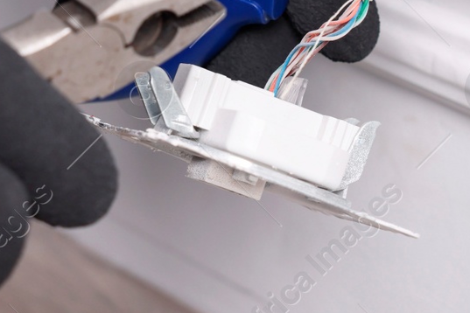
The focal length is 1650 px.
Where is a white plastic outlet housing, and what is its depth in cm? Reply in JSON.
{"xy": [267, 128], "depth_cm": 38.5}
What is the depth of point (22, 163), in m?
0.34
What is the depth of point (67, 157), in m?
0.34
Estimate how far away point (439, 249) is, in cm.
50.1
